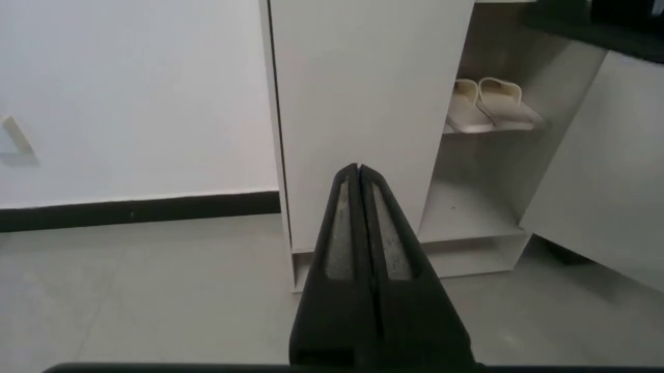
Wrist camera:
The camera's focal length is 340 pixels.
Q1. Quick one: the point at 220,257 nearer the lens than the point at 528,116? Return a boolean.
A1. False

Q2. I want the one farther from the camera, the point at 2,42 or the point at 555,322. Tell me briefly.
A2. the point at 555,322

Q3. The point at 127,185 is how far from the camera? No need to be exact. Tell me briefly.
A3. About 81 centimetres.

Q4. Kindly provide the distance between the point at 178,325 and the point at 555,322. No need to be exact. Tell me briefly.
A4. Looks like 78 centimetres.

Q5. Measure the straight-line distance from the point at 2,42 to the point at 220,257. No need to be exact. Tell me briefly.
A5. It comes to 57 centimetres.

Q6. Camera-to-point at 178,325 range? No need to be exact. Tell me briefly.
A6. Around 68 centimetres.

